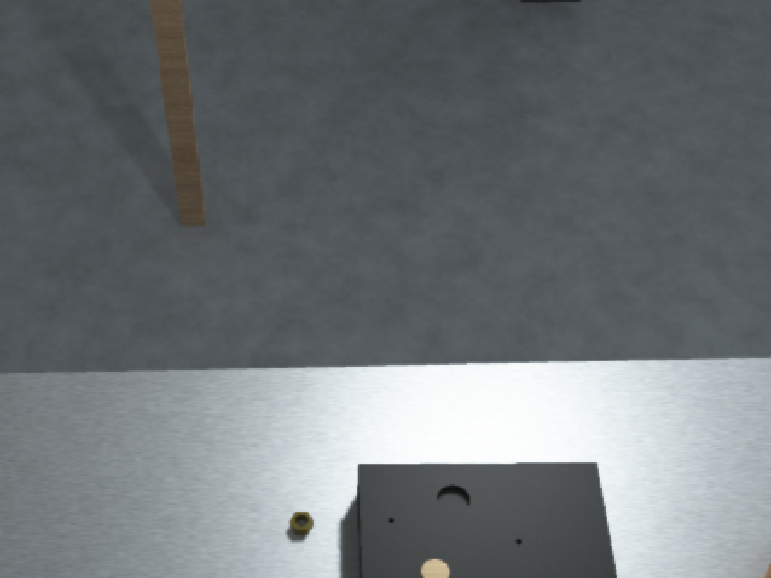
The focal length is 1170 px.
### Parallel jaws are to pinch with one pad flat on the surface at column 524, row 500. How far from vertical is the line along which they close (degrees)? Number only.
0

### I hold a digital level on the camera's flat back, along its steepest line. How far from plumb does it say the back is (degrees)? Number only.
48

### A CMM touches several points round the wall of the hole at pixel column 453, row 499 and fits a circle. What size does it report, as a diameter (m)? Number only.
0.025

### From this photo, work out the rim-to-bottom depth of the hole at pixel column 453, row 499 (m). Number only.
0.006

